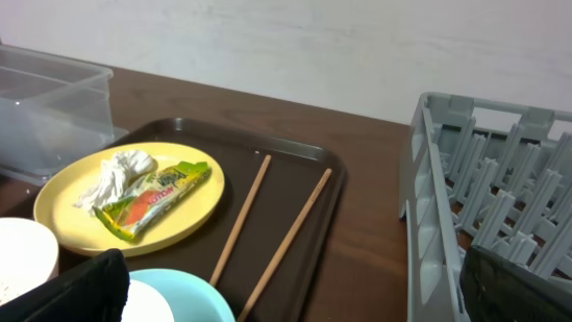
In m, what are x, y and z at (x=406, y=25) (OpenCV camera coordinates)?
(0.186, -0.209, 0.513)

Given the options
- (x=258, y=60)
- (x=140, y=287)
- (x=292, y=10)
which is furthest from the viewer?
(x=258, y=60)

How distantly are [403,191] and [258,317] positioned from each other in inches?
8.49

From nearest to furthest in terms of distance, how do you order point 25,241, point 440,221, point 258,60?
point 440,221 → point 25,241 → point 258,60

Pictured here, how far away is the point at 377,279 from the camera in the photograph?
304 millimetres

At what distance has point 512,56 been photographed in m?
0.484

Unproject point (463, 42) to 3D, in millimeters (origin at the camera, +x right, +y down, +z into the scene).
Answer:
(265, -178, 498)

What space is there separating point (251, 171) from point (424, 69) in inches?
12.83

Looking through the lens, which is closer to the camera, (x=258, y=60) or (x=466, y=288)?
(x=466, y=288)

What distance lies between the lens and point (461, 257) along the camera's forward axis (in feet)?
0.657

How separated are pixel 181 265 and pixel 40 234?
11.2 cm

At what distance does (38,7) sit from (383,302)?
0.922 metres

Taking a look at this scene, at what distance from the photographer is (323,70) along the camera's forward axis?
592mm

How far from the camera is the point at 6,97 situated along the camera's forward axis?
1.742 feet

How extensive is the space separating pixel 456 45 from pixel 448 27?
1.16 inches

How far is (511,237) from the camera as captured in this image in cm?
33.7

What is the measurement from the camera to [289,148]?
18.45 inches

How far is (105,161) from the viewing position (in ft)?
1.229

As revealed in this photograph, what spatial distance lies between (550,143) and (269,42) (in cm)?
44.9

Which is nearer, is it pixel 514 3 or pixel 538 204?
pixel 538 204

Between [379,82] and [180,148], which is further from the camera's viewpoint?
[379,82]

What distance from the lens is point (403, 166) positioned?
0.426 m

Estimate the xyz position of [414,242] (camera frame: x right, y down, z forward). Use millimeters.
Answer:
(108, 68, 285)
